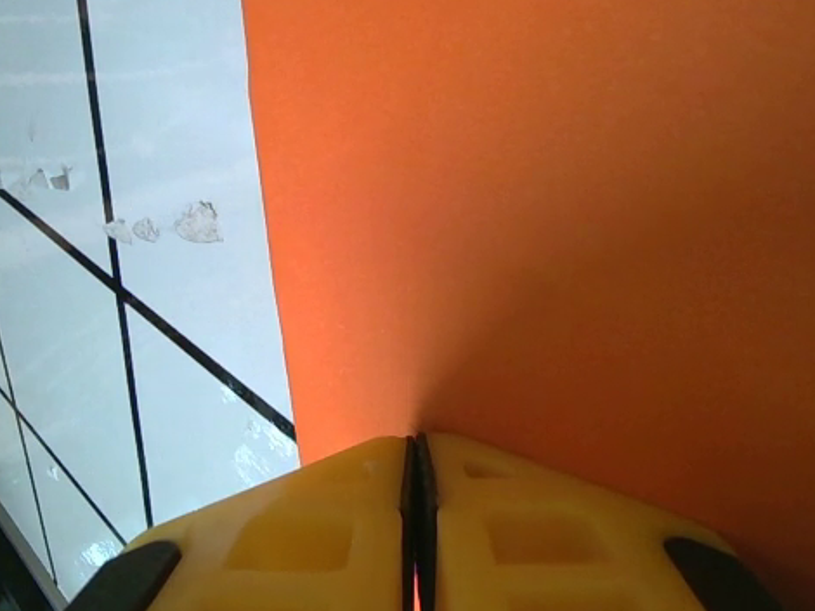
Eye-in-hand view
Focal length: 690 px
need to line the fingers up with the sheet at (x=599, y=106), which way, left or right?
right

Need the vertical delta between the gripper's pointing axis and the sheet at (x=599, y=106) in gripper coordinates.
5.3cm up

